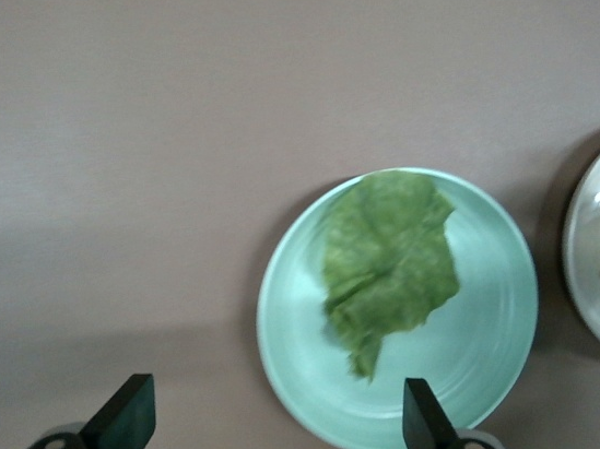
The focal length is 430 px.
How far is the surface at (345,312) located from the surface at (169,117)? Tell me briefly. Approximately 173 mm.
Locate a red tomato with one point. I can't answer that: there isn't a red tomato in the photo.
